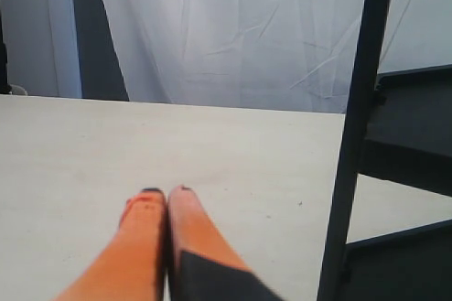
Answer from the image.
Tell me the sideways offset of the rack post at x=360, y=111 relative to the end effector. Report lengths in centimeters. Right: 10.5 centimeters
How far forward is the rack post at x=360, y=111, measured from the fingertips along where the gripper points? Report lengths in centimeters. 12.5 centimeters
